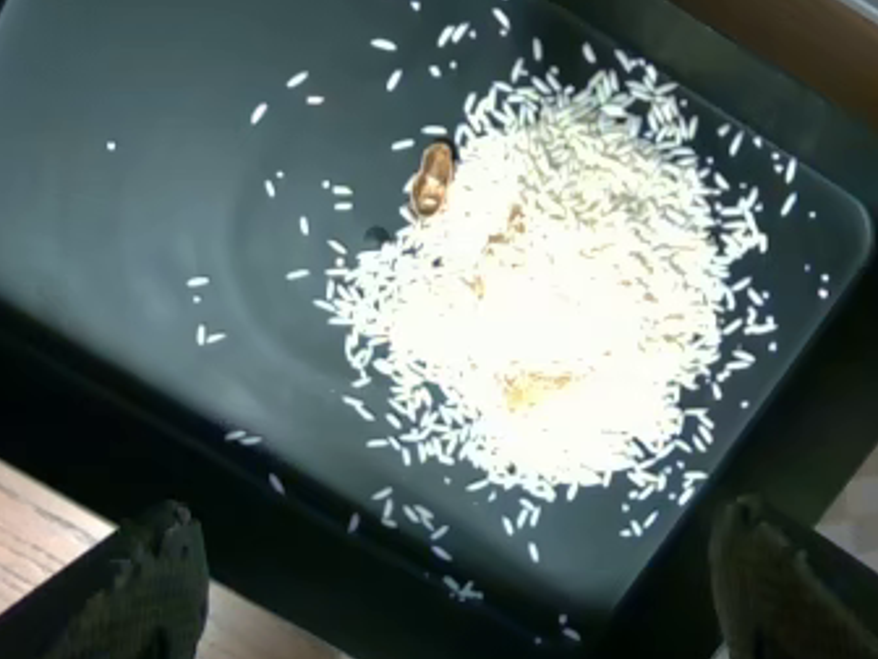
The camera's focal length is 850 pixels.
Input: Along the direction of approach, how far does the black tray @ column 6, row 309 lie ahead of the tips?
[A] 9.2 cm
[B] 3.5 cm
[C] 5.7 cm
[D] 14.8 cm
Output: D
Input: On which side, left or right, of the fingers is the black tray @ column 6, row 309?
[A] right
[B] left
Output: B
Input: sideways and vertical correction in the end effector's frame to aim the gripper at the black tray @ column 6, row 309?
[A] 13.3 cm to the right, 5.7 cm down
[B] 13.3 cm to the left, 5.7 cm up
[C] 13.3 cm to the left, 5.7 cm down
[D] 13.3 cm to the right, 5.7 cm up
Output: C
